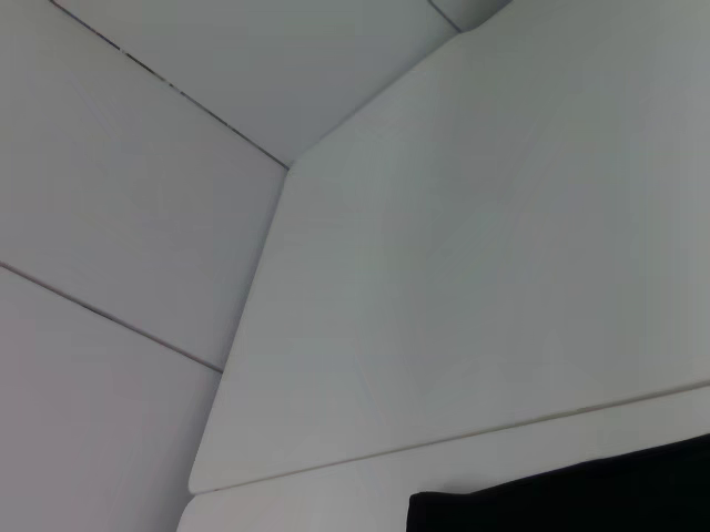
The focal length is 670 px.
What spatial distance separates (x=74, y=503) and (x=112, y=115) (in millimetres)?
520

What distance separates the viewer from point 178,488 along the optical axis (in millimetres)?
869

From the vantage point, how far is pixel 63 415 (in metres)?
0.805

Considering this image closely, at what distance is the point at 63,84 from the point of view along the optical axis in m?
0.922

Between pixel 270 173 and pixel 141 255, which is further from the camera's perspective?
pixel 270 173

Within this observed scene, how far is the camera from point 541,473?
1.486ft

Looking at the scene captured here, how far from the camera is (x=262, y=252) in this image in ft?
3.497

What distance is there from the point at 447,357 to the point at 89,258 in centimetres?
52.7

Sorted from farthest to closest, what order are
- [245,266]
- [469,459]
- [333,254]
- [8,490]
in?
[245,266], [333,254], [8,490], [469,459]

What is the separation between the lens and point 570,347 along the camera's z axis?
1.608 feet

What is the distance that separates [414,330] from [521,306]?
0.131 meters

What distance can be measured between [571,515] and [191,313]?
660mm

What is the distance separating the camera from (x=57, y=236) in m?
0.862

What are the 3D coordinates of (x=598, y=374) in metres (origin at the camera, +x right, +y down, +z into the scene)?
(0.161, 0.072, 0.460)

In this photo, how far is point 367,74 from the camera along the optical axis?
38.80 inches

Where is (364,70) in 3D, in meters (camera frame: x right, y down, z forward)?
(0.004, -0.288, 0.980)

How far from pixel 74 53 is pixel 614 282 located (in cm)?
80.1

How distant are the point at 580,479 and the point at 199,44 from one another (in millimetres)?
796

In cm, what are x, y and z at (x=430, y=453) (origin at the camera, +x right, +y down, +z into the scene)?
(5.6, 15.0, 54.6)

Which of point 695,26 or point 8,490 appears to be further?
point 8,490

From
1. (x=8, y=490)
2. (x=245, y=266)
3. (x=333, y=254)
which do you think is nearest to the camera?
(x=8, y=490)

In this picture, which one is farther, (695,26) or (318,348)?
(318,348)

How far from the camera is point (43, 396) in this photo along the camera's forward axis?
79.7 centimetres
